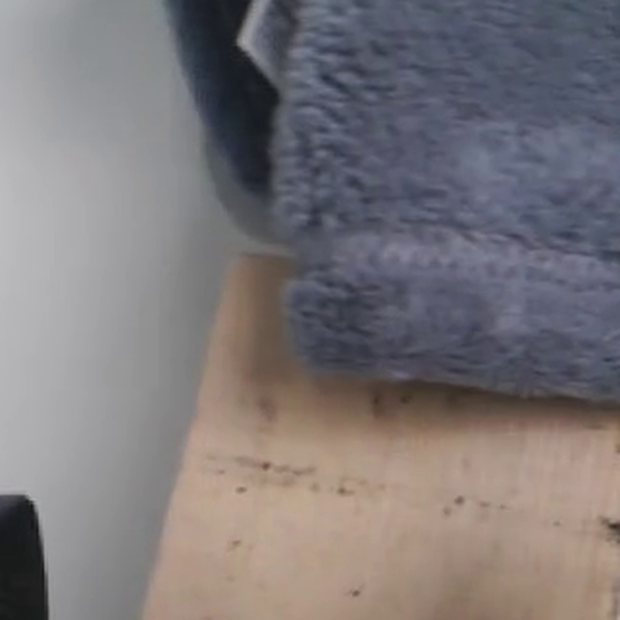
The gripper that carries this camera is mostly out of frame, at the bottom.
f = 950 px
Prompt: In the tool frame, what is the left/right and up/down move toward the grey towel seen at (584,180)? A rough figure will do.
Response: Right by 1 inch, up by 2 inches.

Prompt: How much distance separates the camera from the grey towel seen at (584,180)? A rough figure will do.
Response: About 5 inches.

